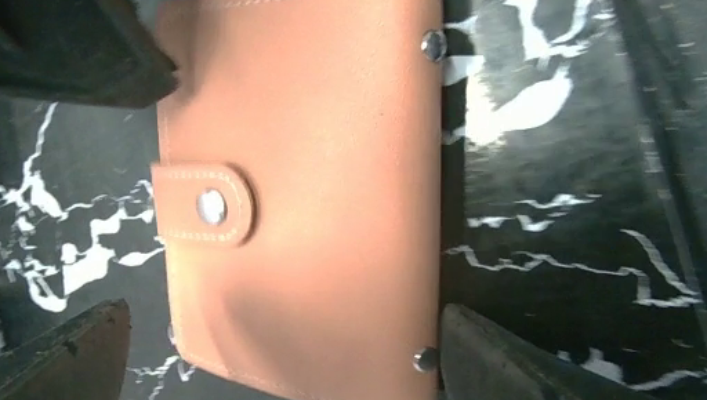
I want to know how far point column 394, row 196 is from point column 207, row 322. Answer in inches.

2.7 inches

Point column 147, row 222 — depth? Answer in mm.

193 millimeters

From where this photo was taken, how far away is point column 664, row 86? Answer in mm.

134 millimeters

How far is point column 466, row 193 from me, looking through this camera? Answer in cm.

14.9 centimeters

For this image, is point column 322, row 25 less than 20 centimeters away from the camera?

yes

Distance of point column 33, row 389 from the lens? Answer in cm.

8.7 centimeters

